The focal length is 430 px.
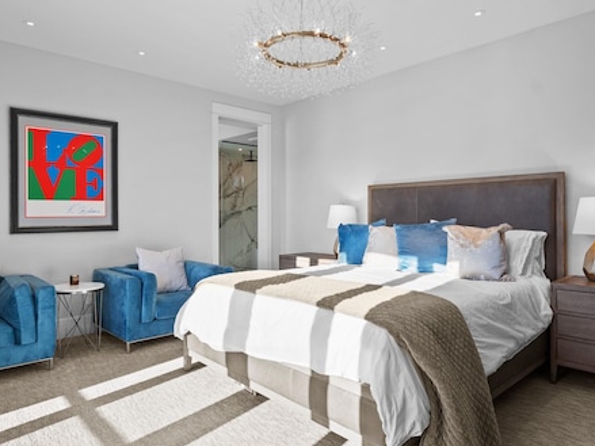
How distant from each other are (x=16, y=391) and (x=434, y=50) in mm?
4290

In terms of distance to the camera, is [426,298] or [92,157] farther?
[92,157]

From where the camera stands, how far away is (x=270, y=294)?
99.7 inches

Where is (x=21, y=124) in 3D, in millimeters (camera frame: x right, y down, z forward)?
(-2413, -863, 3897)

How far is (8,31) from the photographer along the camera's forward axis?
12.0 feet

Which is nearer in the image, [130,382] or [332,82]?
[130,382]

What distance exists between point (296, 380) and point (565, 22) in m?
3.39

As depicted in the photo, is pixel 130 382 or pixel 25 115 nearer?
pixel 130 382

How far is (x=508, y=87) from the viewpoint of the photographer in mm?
3703

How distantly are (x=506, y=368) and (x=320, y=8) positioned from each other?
2741 millimetres

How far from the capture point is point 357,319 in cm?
204

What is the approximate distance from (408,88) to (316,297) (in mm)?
2902

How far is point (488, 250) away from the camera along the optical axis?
3.14 meters

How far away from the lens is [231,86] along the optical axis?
4.99 m

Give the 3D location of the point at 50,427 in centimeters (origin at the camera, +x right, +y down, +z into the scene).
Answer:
(-137, 114, 245)

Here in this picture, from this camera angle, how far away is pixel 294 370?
2.33 meters

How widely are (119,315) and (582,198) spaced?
3779 millimetres

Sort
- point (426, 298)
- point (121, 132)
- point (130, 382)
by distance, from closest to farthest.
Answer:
point (426, 298), point (130, 382), point (121, 132)

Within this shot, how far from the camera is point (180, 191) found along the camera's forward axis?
492 cm

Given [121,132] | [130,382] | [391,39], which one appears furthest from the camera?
[121,132]

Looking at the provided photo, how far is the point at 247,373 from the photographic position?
8.69ft

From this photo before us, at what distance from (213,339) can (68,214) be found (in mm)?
2242

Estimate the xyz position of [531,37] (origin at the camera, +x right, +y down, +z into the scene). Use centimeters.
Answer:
(195, -154, 356)
